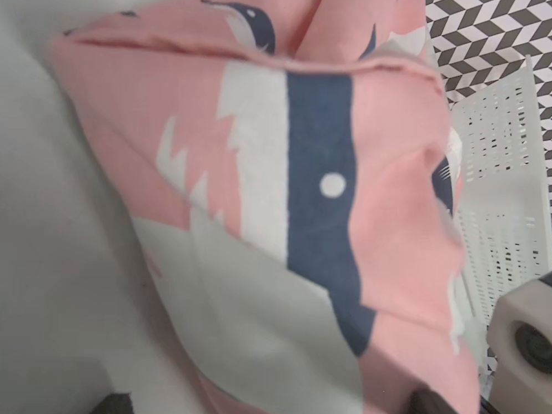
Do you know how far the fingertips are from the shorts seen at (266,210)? Approx. 1.9 in.
